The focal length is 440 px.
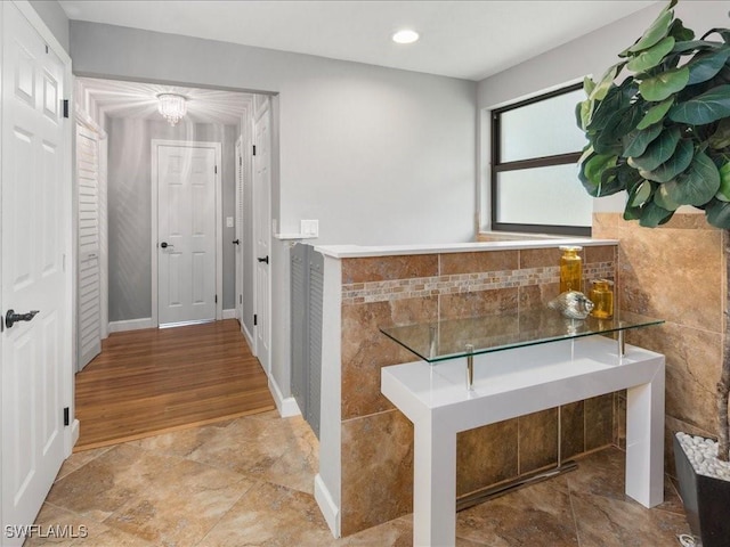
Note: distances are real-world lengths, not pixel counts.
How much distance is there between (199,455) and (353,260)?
1.54 metres

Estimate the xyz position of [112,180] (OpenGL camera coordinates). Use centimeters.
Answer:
(-279, 103, -482)

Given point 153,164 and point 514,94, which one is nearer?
point 514,94

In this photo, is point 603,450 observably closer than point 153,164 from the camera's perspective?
Yes

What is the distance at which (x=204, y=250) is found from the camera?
5.36m

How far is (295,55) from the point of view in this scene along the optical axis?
2.86 m

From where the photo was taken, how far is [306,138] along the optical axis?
9.52 ft

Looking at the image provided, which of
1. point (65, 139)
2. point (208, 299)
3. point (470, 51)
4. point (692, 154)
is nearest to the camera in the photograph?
point (692, 154)

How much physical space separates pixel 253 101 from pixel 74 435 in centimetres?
279

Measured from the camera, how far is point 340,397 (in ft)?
5.62

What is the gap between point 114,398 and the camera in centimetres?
314

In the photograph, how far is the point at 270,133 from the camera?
9.91 ft

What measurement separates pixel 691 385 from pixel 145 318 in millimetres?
5095

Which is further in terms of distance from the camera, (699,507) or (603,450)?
(603,450)

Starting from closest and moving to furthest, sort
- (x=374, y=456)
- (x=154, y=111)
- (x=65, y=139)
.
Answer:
(x=374, y=456) → (x=65, y=139) → (x=154, y=111)

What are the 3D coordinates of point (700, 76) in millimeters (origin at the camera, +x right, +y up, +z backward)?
(1032, 604, -1340)

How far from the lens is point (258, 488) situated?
6.93ft

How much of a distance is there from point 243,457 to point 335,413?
0.94 meters

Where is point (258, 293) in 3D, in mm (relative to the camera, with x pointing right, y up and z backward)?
(-925, -173, -3785)

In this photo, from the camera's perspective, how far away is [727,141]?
1428 millimetres

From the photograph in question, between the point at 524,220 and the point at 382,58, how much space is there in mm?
1584

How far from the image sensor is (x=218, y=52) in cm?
269

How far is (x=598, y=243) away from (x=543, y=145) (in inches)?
43.9
